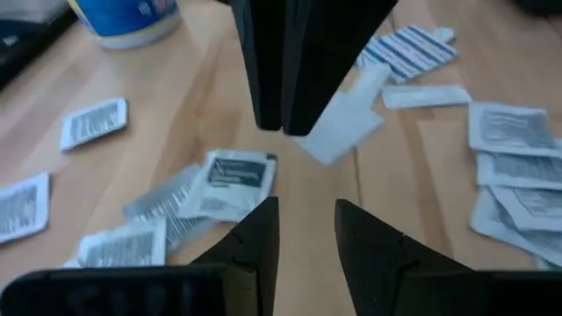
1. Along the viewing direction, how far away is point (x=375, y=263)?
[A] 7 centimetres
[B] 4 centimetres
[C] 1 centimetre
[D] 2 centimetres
[A]
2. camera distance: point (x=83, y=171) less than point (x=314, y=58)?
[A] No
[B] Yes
[A]
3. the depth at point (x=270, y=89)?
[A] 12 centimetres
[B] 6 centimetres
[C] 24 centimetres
[A]
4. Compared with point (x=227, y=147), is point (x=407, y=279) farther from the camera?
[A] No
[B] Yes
[A]
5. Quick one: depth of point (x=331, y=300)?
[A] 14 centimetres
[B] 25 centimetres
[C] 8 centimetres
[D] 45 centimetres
[A]
